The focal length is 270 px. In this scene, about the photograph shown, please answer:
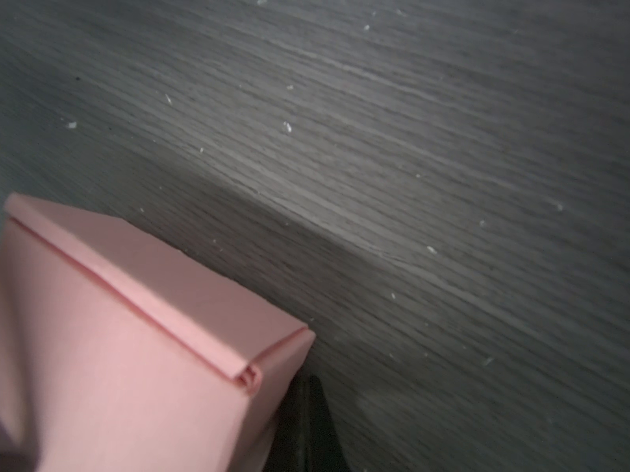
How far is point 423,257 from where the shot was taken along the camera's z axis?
92 millimetres

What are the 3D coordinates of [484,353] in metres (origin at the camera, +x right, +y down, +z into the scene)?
(0.054, 0.035, 0.086)

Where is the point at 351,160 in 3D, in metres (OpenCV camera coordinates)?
(0.013, -0.026, 0.099)

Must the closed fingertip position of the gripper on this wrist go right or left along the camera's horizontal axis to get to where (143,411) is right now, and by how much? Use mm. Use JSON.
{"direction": "left", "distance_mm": 40}

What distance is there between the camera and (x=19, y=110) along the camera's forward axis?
0.144 meters

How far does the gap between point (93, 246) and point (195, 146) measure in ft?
0.183

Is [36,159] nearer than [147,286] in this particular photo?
No

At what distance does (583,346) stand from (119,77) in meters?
0.209

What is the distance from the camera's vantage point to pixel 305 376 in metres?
0.089

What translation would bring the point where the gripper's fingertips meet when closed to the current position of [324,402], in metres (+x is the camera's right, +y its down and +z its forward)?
(0.007, -0.005, -0.016)

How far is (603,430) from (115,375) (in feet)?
0.452

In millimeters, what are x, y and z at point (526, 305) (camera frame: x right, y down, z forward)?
(65, 20, 84)

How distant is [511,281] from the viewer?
0.280 ft

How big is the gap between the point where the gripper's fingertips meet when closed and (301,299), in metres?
0.029

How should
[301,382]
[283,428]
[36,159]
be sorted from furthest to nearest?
[36,159] → [301,382] → [283,428]

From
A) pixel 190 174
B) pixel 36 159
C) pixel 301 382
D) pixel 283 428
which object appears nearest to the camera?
pixel 283 428

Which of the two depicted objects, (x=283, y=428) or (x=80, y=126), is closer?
(x=283, y=428)

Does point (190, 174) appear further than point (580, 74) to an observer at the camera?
Yes

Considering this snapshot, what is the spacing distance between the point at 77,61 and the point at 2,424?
15.5 centimetres

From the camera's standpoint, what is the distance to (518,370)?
0.084 m

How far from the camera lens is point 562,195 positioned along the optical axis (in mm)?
84

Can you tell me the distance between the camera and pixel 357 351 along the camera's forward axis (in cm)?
9.5

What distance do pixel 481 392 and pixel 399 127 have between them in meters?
0.087

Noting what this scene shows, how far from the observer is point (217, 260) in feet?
0.360

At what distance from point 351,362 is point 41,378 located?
9.6 centimetres

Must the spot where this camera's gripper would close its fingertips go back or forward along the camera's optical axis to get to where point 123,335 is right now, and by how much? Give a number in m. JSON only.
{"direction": "back", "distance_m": 0.024}

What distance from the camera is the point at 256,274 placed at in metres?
0.105
